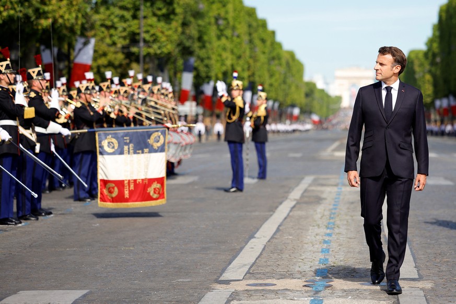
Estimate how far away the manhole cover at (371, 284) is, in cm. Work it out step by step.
Edge pixels: (359, 283), (385, 283)
True span ~ 22.1 cm
Span in the image = 385 - 359 = 26 px
Focal length ~ 940 px
Distance = focal length * true span / span in the image = 940 * 22.1 / 26 = 799.0 cm
